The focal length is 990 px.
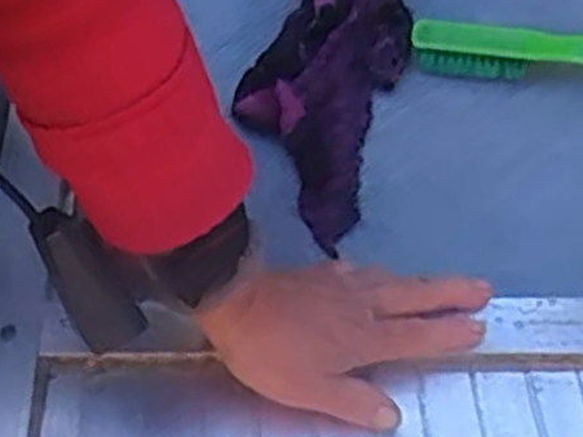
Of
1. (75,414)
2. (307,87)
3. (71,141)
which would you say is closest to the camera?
(71,141)

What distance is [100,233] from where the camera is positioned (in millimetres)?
443

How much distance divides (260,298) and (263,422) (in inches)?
2.65

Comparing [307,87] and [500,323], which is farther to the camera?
[307,87]

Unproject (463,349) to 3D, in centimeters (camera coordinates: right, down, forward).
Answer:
(9.3, 7.1, 54.3)

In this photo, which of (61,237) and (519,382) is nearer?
(61,237)

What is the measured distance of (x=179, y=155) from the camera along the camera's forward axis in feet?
1.343

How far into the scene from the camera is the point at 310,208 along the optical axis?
64.0cm

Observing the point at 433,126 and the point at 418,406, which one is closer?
the point at 418,406

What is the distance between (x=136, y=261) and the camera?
0.458 m

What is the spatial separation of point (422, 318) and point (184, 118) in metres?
0.189

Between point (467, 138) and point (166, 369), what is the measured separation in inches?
12.92

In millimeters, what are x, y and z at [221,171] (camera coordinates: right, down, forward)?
(-30, -20, 429)

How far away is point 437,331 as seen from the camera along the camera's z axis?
0.534 m

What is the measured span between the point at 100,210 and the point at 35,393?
132 mm

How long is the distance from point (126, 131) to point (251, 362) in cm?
14.8

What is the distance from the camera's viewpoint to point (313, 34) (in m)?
0.748

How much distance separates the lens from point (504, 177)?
2.396 ft

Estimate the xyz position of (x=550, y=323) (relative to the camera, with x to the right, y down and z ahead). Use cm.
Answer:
(14.3, 5.9, 56.0)

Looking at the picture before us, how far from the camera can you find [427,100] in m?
0.757

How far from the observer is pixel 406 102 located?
744mm

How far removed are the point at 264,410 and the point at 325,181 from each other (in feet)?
0.639

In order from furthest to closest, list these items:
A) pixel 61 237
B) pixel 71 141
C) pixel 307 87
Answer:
pixel 307 87
pixel 61 237
pixel 71 141
